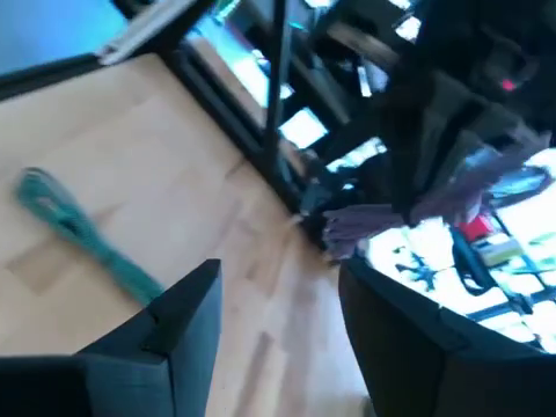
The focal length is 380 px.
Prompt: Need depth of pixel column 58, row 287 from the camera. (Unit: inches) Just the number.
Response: 10.0

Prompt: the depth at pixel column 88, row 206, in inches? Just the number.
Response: 12.0

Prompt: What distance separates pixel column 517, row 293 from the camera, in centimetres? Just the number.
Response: 246.9

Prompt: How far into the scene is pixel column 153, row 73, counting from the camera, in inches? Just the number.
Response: 18.7

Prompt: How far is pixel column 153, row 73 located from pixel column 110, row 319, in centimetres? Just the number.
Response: 33.0

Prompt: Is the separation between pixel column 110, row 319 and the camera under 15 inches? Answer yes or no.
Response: yes

